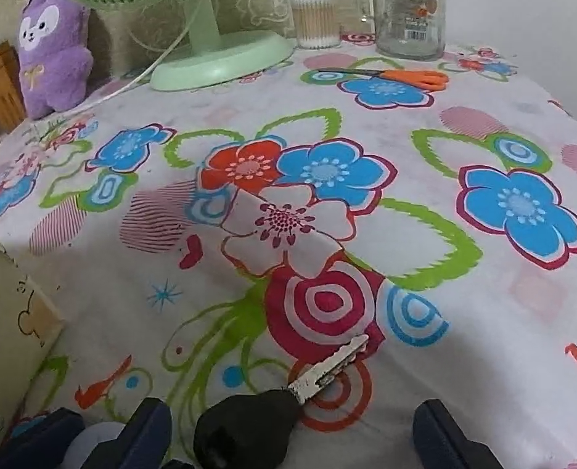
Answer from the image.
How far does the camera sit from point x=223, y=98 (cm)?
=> 33.5 centimetres
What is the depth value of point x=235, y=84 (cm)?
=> 36.0 centimetres
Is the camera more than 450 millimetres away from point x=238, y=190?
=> no
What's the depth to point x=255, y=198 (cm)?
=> 20.7 centimetres
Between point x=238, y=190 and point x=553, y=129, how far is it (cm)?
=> 25.1 centimetres
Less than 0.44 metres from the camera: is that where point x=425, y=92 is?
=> yes
